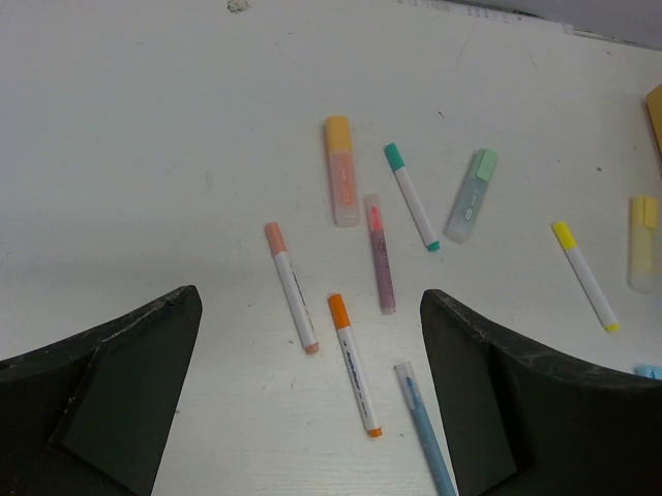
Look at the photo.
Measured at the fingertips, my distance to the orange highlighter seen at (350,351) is 216 mm.
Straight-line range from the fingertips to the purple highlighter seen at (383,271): 241 mm.
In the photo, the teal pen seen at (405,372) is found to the right of the gripper.
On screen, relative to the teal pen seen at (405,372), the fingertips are higher.
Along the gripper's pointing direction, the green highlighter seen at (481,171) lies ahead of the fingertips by 259 mm.
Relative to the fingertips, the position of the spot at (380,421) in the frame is lower.
